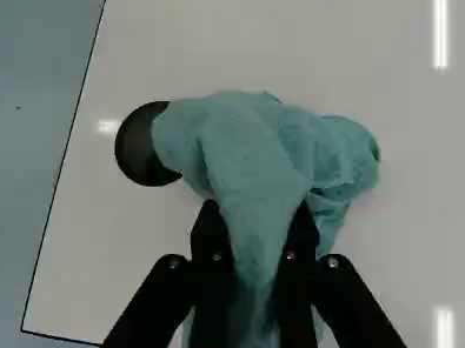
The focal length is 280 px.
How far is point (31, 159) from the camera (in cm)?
111.7
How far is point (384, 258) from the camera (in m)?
0.242
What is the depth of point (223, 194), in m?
0.134
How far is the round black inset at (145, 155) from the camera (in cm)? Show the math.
Real size ~ 8.2 cm
Edge pixels: (138, 107), (151, 186)
Size in pixels = sqrt((151 - 138)**2 + (186 - 107)**2) = 80 px
Distance = focal length * real size / size in pixels = 280 * 8.2 / 80 = 28.7 cm
